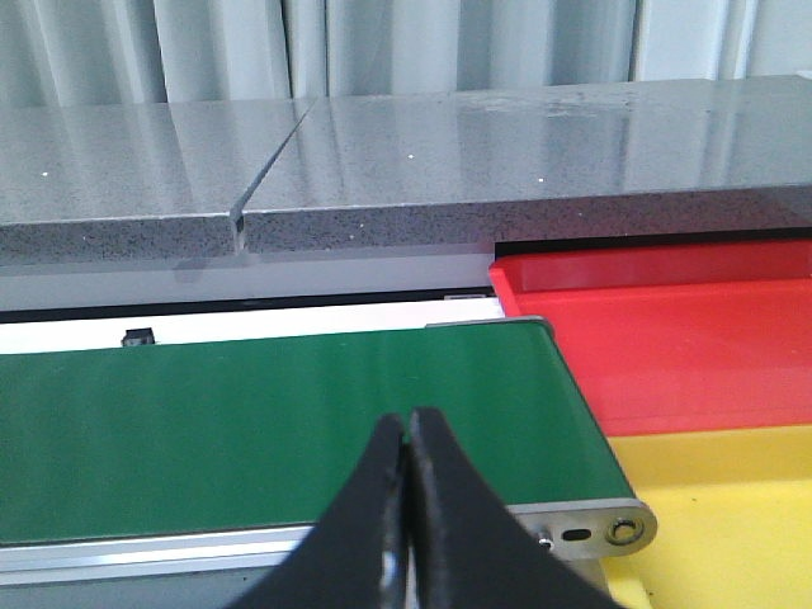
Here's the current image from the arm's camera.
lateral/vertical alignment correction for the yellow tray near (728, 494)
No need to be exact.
168 mm to the right, 144 mm down

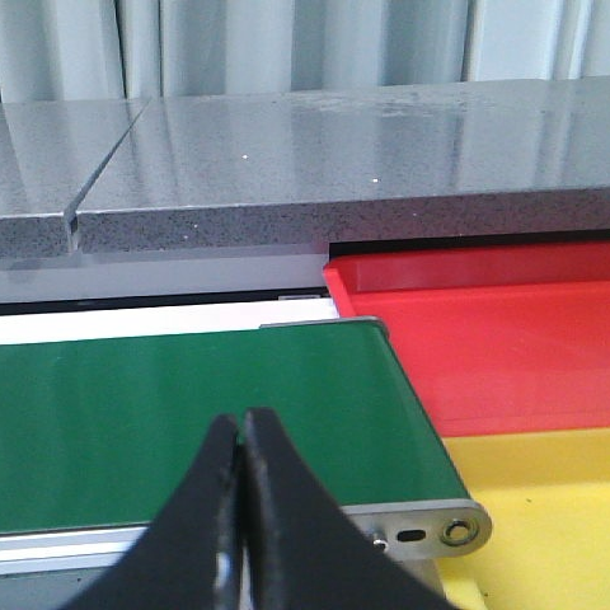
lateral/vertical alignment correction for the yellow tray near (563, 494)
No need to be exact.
168 mm to the right, 144 mm down

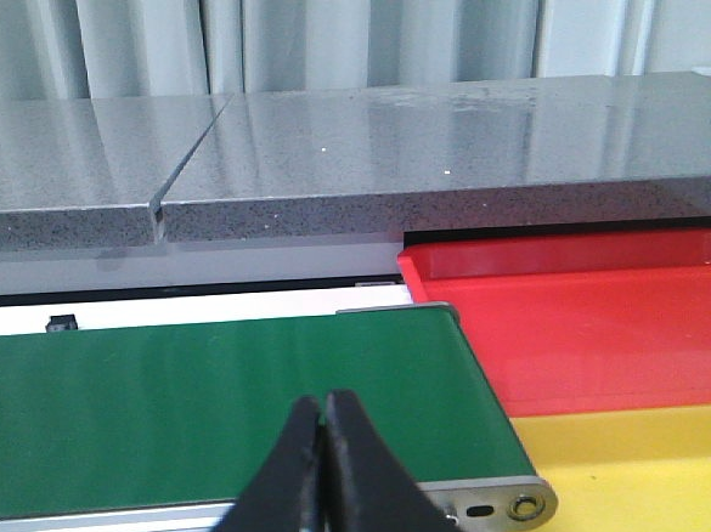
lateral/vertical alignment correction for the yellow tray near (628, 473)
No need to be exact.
167 mm to the right, 144 mm down

